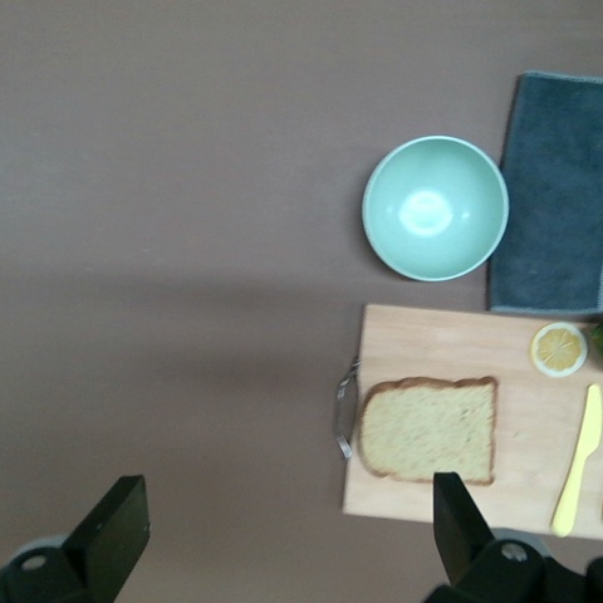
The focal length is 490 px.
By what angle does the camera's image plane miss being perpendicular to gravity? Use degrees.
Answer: around 8°
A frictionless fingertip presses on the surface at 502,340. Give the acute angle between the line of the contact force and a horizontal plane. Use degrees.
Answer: around 90°
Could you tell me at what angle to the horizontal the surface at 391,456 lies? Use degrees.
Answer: around 11°
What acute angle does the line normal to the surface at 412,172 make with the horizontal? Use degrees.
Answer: around 57°
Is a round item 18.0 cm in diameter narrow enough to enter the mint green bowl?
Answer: no
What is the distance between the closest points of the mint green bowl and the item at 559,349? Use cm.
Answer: around 10.5 cm
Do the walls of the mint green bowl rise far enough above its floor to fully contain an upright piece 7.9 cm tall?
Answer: no
